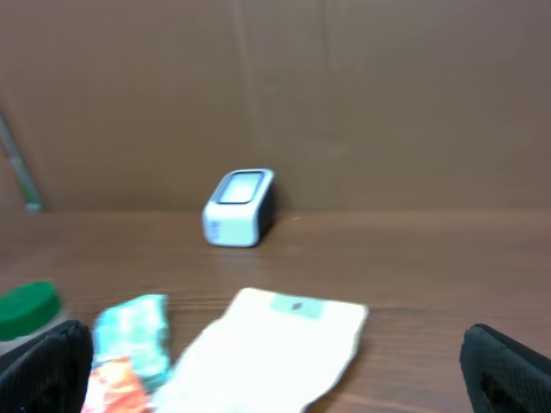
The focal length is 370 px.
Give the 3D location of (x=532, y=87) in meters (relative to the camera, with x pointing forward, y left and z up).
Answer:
(0.476, -0.337, 0.156)

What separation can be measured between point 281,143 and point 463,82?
29.3cm

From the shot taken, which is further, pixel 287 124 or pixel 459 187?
pixel 287 124

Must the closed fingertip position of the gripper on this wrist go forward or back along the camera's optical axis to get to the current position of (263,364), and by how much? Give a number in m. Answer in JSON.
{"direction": "forward", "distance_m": 0.232}

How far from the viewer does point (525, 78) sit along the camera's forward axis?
18.70 inches

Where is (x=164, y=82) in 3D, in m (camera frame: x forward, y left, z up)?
(0.686, 0.203, 0.229)

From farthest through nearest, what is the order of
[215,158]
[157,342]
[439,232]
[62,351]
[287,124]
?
[215,158] > [287,124] > [439,232] > [157,342] > [62,351]

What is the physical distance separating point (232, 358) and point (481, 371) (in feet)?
0.927

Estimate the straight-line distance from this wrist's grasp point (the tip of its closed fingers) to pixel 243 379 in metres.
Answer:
0.247

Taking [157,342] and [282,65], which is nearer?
[157,342]

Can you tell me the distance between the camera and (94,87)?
0.756 m

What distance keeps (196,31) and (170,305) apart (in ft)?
1.448

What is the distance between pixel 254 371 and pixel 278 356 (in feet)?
0.085

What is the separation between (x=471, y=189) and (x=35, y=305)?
578 millimetres

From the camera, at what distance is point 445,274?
1.407 feet

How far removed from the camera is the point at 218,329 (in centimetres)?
37.7

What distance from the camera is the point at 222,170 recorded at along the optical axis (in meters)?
0.721

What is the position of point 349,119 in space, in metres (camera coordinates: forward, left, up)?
(0.584, -0.117, 0.137)

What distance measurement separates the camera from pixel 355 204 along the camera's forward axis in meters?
0.642

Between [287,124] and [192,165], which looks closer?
[287,124]

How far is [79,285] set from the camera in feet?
1.853

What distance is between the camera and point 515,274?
40.6 cm

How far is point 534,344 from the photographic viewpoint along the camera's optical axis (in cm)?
31.7

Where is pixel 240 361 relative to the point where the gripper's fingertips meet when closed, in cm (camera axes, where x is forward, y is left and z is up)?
(23.6, 3.3, -10.3)

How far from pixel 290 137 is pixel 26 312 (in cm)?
44.1

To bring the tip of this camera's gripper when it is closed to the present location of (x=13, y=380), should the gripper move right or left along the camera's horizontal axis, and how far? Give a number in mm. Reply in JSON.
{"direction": "left", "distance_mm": 51}

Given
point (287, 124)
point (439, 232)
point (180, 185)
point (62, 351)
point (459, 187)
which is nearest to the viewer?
point (62, 351)
